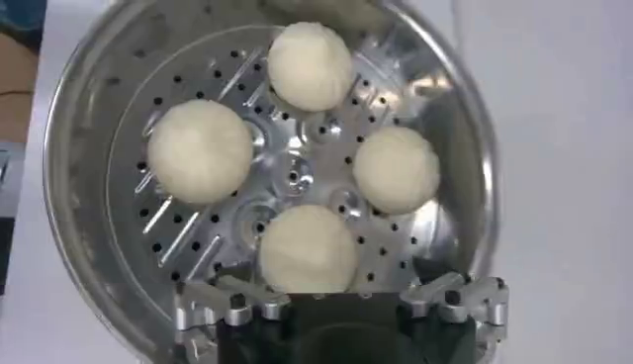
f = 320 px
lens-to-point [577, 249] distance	0.508 meters
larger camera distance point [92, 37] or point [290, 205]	point [290, 205]
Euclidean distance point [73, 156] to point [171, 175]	0.054 meters
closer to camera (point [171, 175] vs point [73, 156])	point [73, 156]
